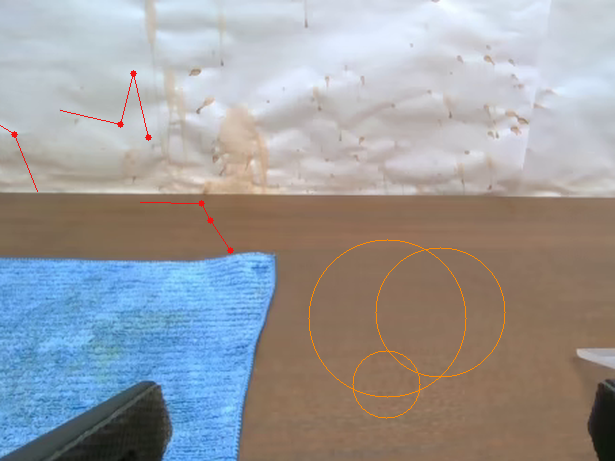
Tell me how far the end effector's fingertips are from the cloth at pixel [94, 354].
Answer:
About 0.319 m from the cloth at pixel [94, 354].
